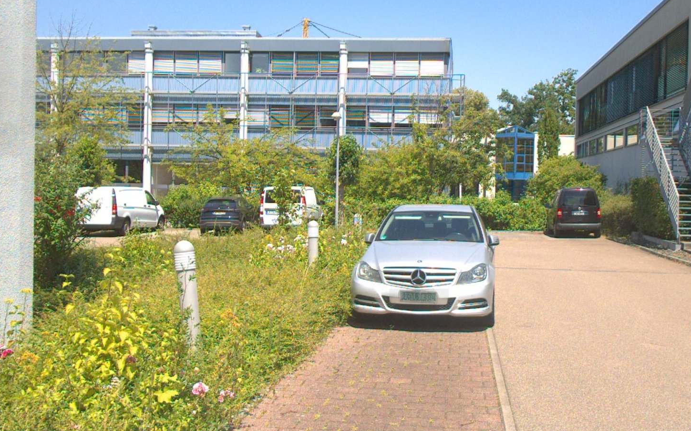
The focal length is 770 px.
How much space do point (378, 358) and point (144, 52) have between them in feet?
142

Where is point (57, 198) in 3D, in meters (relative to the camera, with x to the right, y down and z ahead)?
(-6.12, -0.34, 16.64)

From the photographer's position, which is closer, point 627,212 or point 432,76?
point 627,212

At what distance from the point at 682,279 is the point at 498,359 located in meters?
9.28

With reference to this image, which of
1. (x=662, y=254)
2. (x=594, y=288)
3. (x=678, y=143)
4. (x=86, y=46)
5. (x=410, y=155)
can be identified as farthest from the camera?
(x=86, y=46)

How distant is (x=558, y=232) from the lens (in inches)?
1153

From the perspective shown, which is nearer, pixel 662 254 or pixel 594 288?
pixel 594 288

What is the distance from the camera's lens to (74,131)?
39939 millimetres

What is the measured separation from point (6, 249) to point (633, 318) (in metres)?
8.30

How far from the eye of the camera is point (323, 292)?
9.35 metres

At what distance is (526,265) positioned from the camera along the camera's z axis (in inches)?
707

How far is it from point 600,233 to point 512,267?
13390 mm

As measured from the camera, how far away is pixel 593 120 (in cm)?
4977

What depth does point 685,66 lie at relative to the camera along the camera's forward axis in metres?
29.3

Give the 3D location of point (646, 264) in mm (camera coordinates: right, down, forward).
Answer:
(7405, 1147, 18696)

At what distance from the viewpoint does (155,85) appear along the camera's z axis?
156 ft

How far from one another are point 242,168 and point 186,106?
1237cm

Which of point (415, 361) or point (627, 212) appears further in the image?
point (627, 212)

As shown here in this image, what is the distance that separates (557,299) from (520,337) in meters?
3.63

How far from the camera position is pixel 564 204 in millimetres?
29064

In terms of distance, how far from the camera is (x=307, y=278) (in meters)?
9.58

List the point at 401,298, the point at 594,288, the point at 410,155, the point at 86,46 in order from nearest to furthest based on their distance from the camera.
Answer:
the point at 401,298 → the point at 594,288 → the point at 410,155 → the point at 86,46

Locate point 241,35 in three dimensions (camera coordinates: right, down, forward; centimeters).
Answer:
(-733, -1214, 5435)
